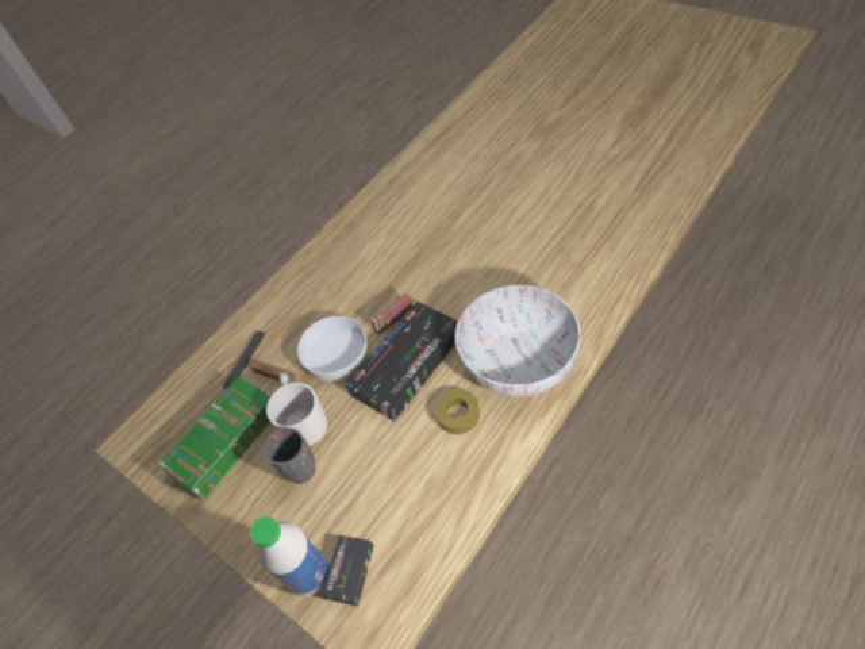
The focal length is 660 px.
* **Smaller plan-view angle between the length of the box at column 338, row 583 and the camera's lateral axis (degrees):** 77
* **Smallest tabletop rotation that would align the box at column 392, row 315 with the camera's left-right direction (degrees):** 38
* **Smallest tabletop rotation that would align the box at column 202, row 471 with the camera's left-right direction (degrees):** 56
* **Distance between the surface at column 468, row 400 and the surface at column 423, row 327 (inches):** 6
